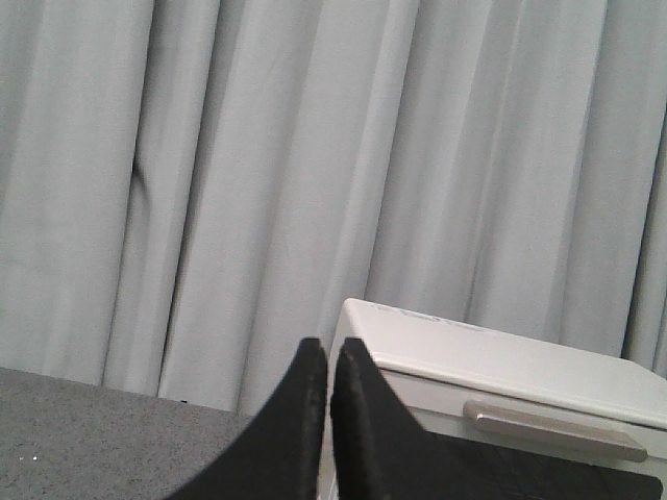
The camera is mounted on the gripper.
From where the picture was taken, the spot at pixel (565, 394) is about 41 cm away.
The distance between the lens and the spot at pixel (33, 331) is 68 cm.
From where the picture was taken, the spot at pixel (30, 235) is about 67 cm away.
The depth at the spot at pixel (202, 135) is 68 cm.
The camera is separated from the spot at pixel (569, 95) by 69 cm.
The z-distance from the camera to the spot at pixel (383, 318) is 52 cm.
The distance from the camera to the spot at pixel (414, 126) comes out to 70 cm.
